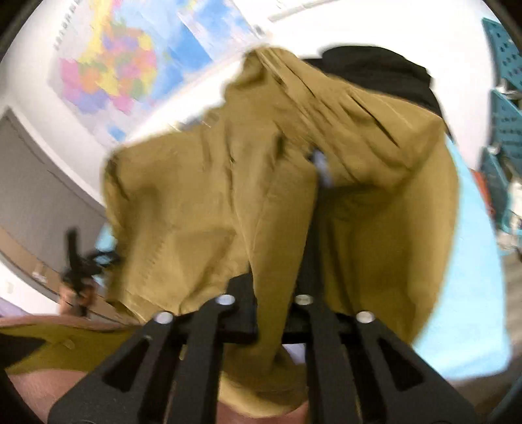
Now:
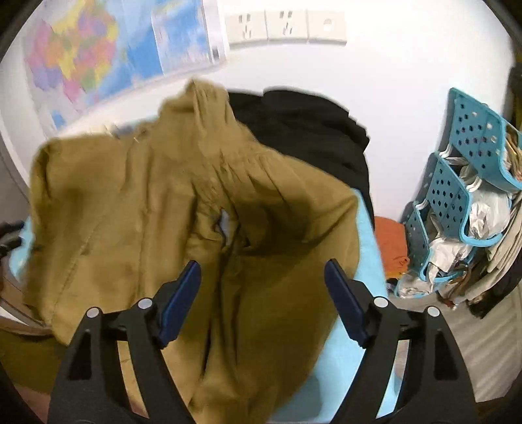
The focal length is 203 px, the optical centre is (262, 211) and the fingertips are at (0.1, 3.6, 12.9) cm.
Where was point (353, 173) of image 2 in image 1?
[428, 107]
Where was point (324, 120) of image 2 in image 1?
[388, 66]
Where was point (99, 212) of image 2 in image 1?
[183, 195]
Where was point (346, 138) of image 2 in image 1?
[412, 77]
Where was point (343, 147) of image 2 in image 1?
[412, 85]
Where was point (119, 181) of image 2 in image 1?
[199, 165]
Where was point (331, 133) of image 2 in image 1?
[398, 76]
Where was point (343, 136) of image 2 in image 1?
[409, 77]
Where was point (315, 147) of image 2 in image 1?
[390, 89]
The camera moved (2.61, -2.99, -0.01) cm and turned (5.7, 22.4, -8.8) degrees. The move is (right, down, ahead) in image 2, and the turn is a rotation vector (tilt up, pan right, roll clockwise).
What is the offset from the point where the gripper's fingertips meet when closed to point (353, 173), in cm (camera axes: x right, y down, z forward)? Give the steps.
Same point in image 1: (428, 107)
Lens distortion: too large to triangulate
Estimated depth ≈ 23.9 cm
Right of the camera ≈ 11.7 cm
Down from the camera ≈ -4.9 cm
Offset = (right, down, depth) - fingertips = (11.7, -4.9, 23.9) - (0.1, 3.6, 12.9) = (11.6, -8.5, 11.0) cm
Between the fingers? no
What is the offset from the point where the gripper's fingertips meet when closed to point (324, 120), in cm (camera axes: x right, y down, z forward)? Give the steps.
Same point in image 1: (388, 66)
Lens distortion: too large to triangulate
Estimated depth ≈ 29.4 cm
Right of the camera ≈ 10.1 cm
Down from the camera ≈ -14.6 cm
Offset = (right, down, depth) - fingertips = (10.1, -14.6, 29.4) - (0.1, 3.6, 12.9) = (10.0, -18.2, 16.5) cm
Between the fingers? no
